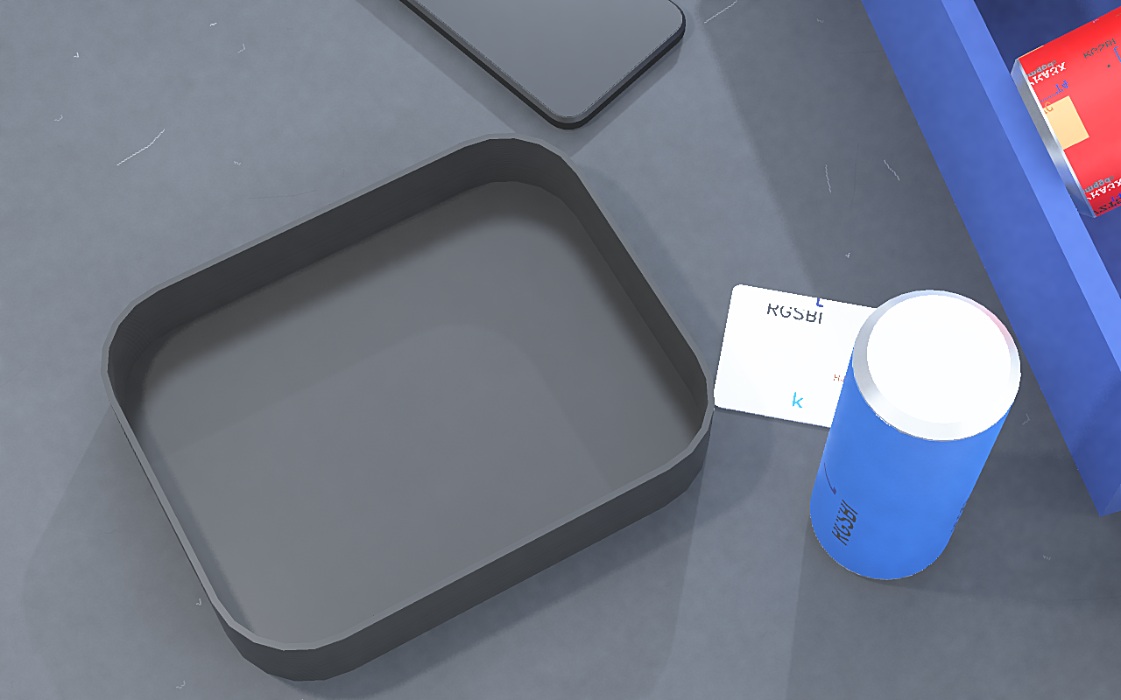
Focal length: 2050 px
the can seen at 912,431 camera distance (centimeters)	64
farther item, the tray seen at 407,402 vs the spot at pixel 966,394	tray seen at 407,402
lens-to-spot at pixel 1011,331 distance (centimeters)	80
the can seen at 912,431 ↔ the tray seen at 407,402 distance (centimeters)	22
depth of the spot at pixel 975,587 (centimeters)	75
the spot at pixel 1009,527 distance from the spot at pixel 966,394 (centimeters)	14
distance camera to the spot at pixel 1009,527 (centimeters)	76
